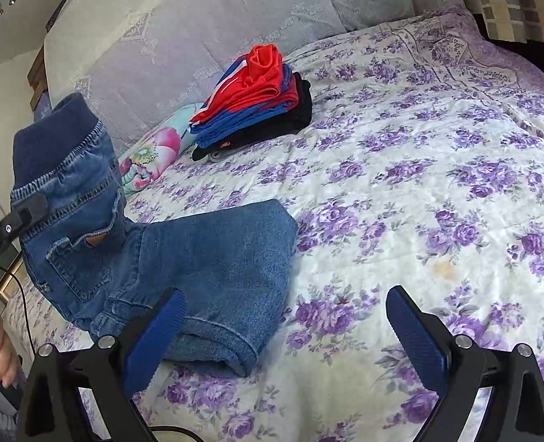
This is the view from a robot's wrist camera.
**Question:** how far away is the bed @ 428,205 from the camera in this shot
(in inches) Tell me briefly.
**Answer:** Roughly 7 inches.

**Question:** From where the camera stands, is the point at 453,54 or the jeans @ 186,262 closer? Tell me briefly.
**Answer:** The jeans @ 186,262, I think.

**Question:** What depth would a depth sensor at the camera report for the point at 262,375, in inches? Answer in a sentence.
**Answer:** The point at 262,375 sits about 5 inches away.

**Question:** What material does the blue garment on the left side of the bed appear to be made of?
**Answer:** It appears to be made of denim.

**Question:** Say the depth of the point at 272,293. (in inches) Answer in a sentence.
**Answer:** I'd say 6 inches.

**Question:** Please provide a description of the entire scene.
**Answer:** A bed is covered with a white sheet bearing a purple floral pattern, and a blue denim garment lies on its left side, partly raised. Behind the garment are a stack of folded red, blue and black cloth and a colourful patterned fabric item. Black gripper fingers with blue inner pads extend into the view from the lower corners.

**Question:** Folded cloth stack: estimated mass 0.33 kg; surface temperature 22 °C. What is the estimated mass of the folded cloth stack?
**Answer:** 0.33 kg

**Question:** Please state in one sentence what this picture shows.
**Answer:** The picture shows a robotic gripper positioned over a bed with a floral sheet, on which a denim garment and other fabric items are lying.

